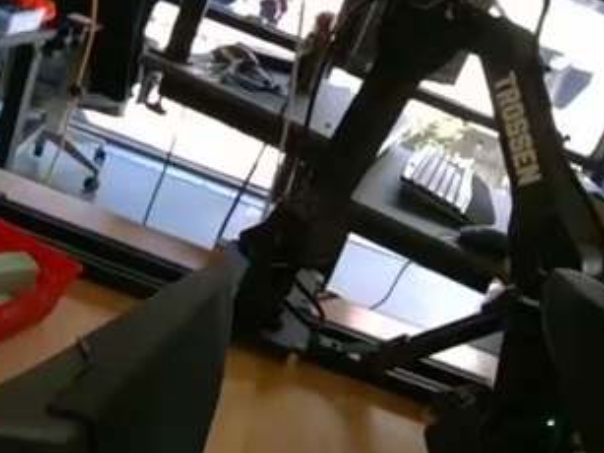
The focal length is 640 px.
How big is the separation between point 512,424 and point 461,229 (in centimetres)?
68.9

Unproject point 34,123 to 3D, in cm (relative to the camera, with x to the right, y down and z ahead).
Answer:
(-116.3, -45.2, 278.1)

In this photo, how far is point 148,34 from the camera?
9.918 feet

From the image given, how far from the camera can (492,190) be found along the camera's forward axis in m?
1.513

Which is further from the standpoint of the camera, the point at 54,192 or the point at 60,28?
the point at 60,28

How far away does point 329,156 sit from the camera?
0.645 metres

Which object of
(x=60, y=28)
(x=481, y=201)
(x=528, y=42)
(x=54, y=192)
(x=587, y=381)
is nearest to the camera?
(x=587, y=381)

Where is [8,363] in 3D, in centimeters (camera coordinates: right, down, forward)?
(-25.0, 11.6, 55.9)

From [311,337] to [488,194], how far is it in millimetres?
860

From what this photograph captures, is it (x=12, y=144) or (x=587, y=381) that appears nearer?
(x=587, y=381)

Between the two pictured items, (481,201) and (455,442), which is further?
(481,201)

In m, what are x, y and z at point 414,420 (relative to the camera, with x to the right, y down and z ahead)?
(0.124, 0.212, 0.707)

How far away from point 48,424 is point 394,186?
4.030 feet

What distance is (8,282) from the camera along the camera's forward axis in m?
0.586

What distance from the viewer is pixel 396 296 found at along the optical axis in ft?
3.776

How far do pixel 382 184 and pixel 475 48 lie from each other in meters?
0.720

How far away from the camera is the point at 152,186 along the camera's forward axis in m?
3.247

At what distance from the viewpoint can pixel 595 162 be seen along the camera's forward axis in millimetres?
3525

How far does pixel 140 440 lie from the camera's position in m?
0.071

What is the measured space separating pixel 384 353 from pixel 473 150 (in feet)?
9.507

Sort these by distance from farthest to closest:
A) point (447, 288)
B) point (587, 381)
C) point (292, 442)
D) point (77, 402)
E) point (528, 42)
point (447, 288), point (292, 442), point (528, 42), point (587, 381), point (77, 402)

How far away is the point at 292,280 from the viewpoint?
69.6cm

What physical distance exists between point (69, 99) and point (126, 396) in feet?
9.832
